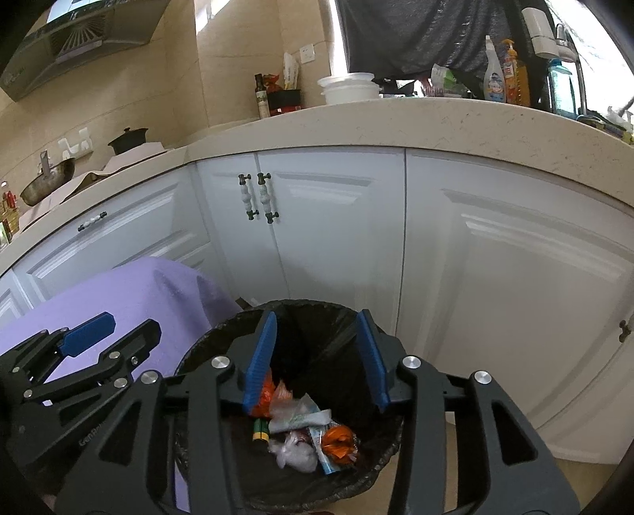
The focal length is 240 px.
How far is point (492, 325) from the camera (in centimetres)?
28.8

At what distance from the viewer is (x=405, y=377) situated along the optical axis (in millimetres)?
71

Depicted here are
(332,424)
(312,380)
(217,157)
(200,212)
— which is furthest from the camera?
(200,212)

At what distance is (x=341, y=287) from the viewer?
509mm

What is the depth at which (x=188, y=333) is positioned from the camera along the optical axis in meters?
0.35

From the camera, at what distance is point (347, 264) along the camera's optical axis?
465mm

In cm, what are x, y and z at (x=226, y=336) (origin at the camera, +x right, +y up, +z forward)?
(-12.6, -11.2, 31.1)

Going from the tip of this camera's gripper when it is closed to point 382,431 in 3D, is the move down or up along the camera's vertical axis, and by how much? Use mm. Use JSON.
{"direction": "down", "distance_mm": 147}

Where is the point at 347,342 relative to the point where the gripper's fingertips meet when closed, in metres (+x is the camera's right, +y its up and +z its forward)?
(0.038, -0.074, 0.169)

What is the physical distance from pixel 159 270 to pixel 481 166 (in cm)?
48.6

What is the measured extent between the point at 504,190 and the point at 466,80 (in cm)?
62.1

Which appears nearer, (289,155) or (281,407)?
(281,407)

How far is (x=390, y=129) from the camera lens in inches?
10.05

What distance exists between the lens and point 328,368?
317 millimetres

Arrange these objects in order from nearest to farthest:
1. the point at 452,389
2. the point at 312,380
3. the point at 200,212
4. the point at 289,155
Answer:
1. the point at 452,389
2. the point at 312,380
3. the point at 289,155
4. the point at 200,212

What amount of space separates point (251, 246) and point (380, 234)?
442mm

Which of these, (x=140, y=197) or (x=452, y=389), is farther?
(x=140, y=197)

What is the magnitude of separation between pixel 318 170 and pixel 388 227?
151 mm

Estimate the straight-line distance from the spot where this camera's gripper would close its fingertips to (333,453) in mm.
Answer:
229

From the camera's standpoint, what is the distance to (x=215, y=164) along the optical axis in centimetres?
63.6

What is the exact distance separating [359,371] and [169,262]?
37.6 centimetres

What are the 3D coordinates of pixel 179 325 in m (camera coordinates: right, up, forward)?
(-0.216, -0.108, 0.329)

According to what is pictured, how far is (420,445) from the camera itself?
41 mm

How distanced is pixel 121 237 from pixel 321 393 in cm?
75.4

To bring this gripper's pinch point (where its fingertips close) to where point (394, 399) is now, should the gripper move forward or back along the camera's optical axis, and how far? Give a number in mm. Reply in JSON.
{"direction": "back", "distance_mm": 66}

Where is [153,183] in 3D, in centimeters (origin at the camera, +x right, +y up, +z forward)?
(-53.9, 23.8, 64.5)

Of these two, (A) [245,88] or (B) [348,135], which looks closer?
(B) [348,135]
